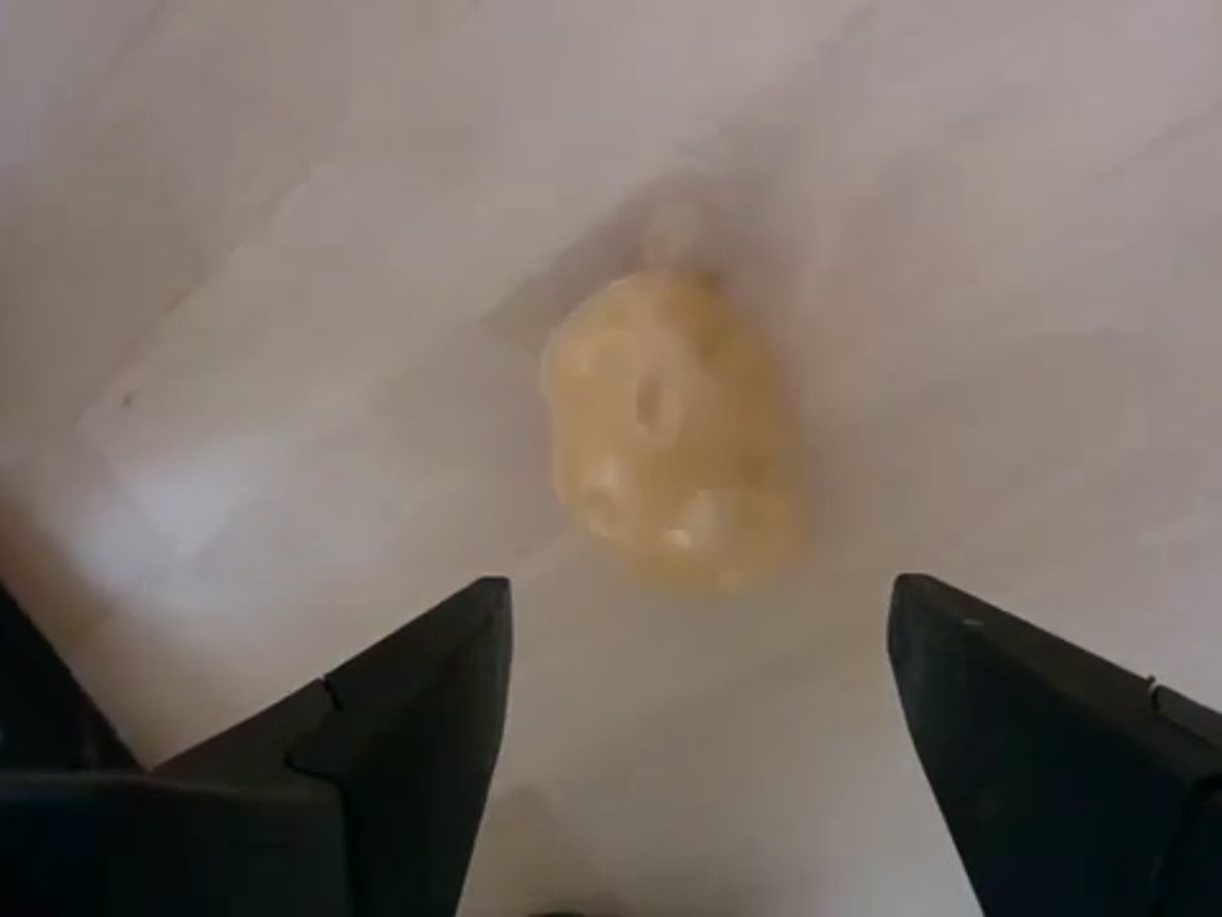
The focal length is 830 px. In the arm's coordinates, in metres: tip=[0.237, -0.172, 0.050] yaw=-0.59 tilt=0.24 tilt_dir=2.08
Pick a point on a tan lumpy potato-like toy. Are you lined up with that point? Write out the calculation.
Tan lumpy potato-like toy: at (673, 421)
Spot straight below the gripper: (701, 543)
Offset right in the image ≈ -0.004 m
Offset up in the image ≈ 0.020 m
Image right, in the arm's axes = (cos(yaw), sin(yaw)) = (cos(-0.59), sin(-0.59)) = (0.831, -0.556)
Image up, in the arm's axes = (-sin(yaw), cos(yaw)) = (0.556, 0.831)
Move = offset right · image right + offset up · image up = -0.004 · (0.831, -0.556) + 0.020 · (0.556, 0.831) = (0.008, 0.019) m
Target = tip + move = (0.237, -0.172) + (0.008, 0.019) = (0.245, -0.153) m
Length of the move = √(0.008² + 0.019²) = 0.021 m
Lined up (within 0.02 m)? 0.021 ≥ 0.02, so no
